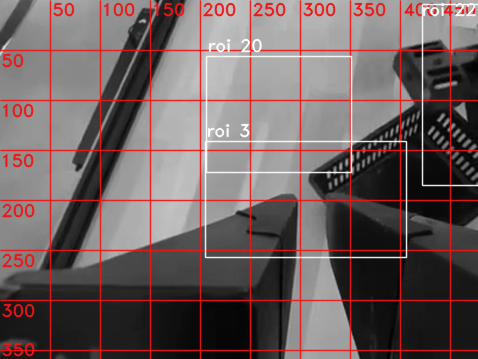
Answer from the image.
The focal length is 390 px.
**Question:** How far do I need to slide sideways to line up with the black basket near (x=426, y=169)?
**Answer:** right by 14.8 centimetres

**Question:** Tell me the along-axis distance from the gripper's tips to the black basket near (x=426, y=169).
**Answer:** approx. 27.4 centimetres

